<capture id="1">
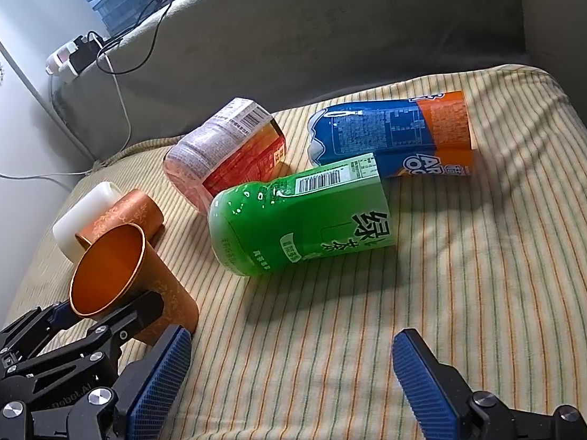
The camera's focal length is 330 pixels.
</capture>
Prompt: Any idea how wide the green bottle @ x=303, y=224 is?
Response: 2.2 inches

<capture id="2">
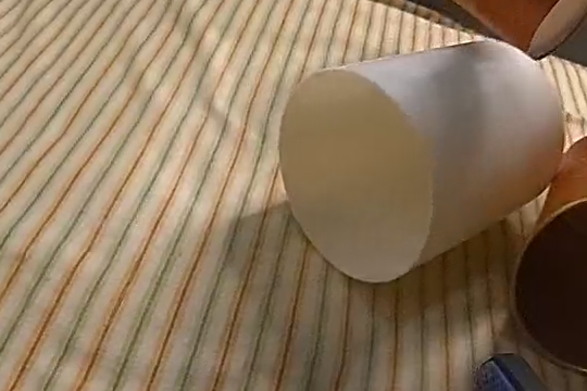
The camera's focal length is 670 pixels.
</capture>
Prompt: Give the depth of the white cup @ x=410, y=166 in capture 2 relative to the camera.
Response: 7.7 inches

